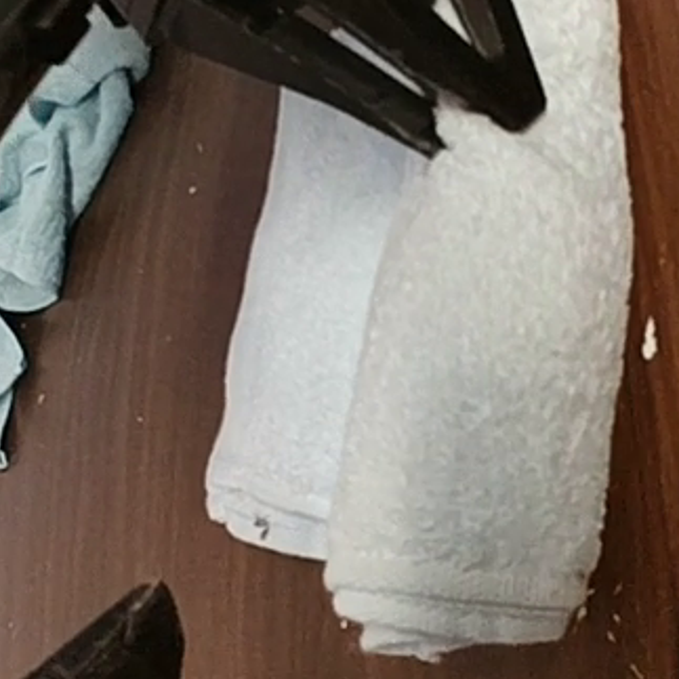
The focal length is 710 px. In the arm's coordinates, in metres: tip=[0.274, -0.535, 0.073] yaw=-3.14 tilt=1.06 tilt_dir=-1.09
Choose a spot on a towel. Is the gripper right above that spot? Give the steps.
Towel: pixel (7, 232)
Spot straight below the gripper: (560, 626)
Error right in the picture ≈ -0.344 m
Error up in the picture ≈ 0.193 m
Picture right, in the arm's axes = (cos(yaw), sin(yaw)) = (cos(-3.14), sin(-3.14)) = (-1.000, -0.002)
Picture up, in the arm's axes = (-sin(yaw), cos(yaw)) = (0.002, -1.000)
Move = error right × picture right + error up × picture up = -0.344 × (-1.000, -0.002) + 0.193 × (0.002, -1.000) = (0.344, -0.192) m
New position = tip + move = (0.274, -0.535) + (0.344, -0.192) = (0.618, -0.727) m
Distance to move = √(0.344² + (-0.192)²) = 0.394 m
Lined up (within 0.02 m)? 0.394 ≥ 0.02, so no
